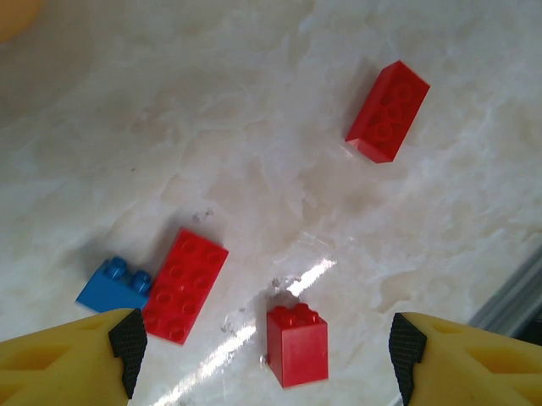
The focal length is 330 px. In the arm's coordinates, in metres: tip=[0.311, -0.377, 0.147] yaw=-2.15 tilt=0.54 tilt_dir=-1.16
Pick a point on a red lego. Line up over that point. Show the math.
Red lego: pixel (381, 126)
Where the gripper would land: (209, 261)
Gap right in the image ≈ 0.116 m
Gap up in the image ≈ 0.086 m
Image right, in the arm's axes = (cos(yaw), sin(yaw)) = (cos(-2.15), sin(-2.15)) = (-0.547, -0.837)
Image up, in the arm's axes = (-sin(yaw), cos(yaw)) = (0.837, -0.547)
Move = gap right * image right + gap up * image up = 0.116 * (-0.547, -0.837) + 0.086 * (0.837, -0.547) = (0.009, -0.144) m
Target = tip + move = (0.311, -0.377) + (0.009, -0.144) = (0.320, -0.521) m
Length of the move = sqrt(0.009^2 + (-0.144)^2) = 0.144 m
Already lined up (within 0.02 m)? 0.144 >= 0.02, so no
